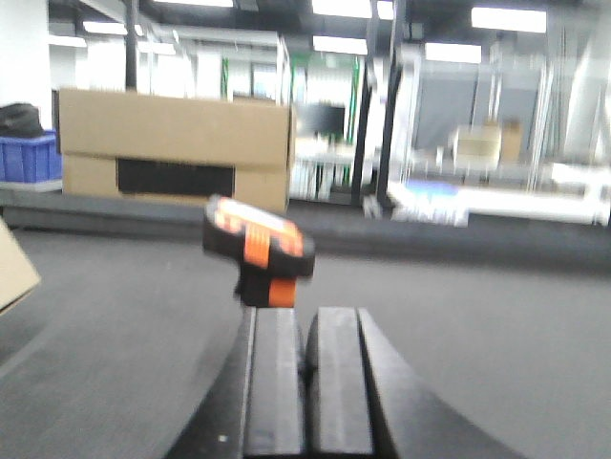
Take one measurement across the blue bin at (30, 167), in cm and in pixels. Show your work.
True size: about 16.9 cm
Opposite edges: (27, 138), (32, 183)
Apparent size = sqrt((32 - 27)^2 + (183 - 138)^2) = 45 px
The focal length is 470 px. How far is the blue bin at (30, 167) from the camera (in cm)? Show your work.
Depth = focal length * true size / apparent size = 470 * 16.9 / 45 = 176.5 cm
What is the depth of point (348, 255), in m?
0.986
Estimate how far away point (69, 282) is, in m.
0.729
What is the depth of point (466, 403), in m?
0.468
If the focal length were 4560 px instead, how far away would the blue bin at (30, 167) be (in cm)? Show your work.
Depth = focal length * true size / apparent size = 4560 * 16.9 / 45 = 1712.5 cm
